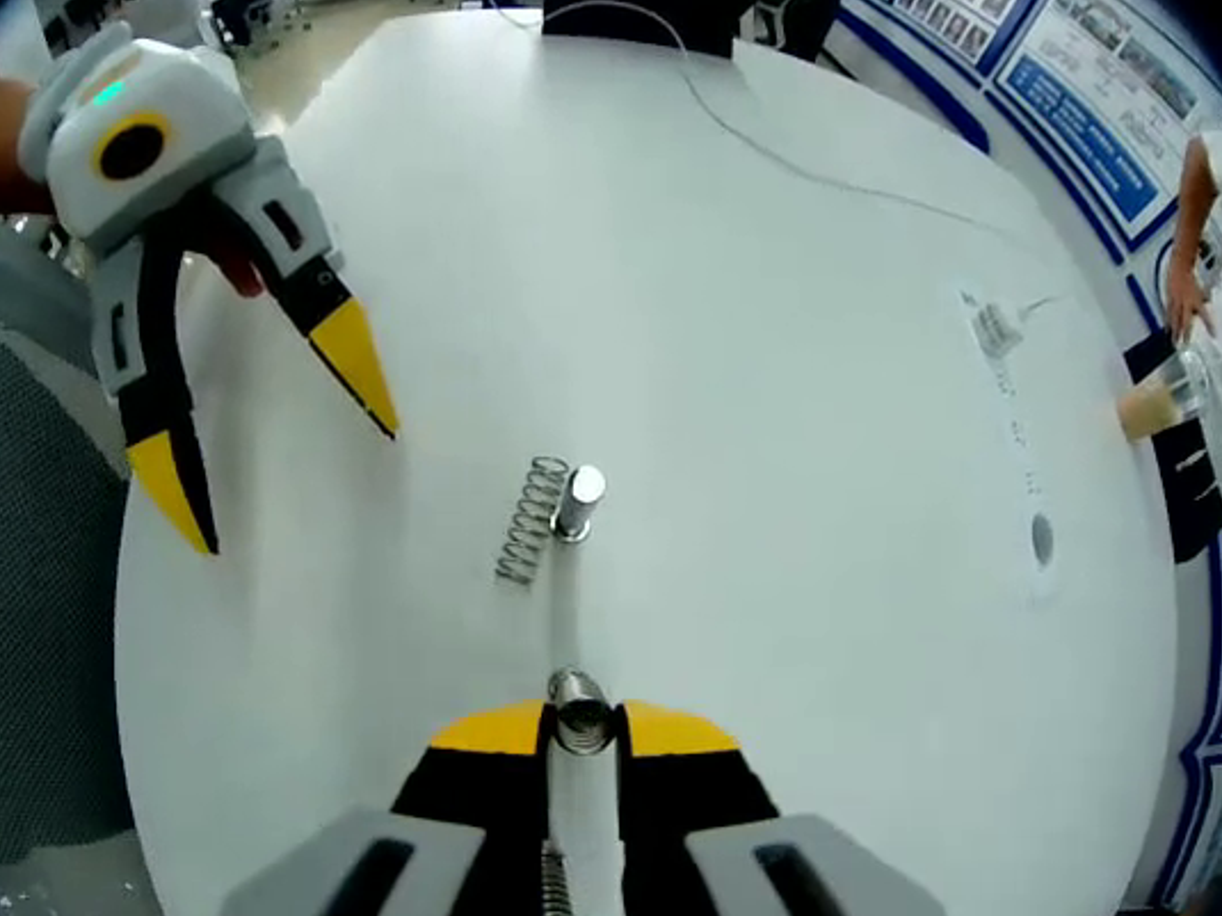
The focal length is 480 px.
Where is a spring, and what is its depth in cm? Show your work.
Position in the image: (528, 528)
Opposite edges: (512, 578), (554, 458)
Size in the image = sqrt((554 - 512)^2 + (578 - 458)^2) = 127 px
Actual size: about 5.5 cm
Distance from the camera = focal length * actual size / size in the image = 480 * 5.5 / 127 = 20.8 cm
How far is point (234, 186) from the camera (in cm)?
11.6
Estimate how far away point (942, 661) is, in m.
0.201
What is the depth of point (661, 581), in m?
0.198
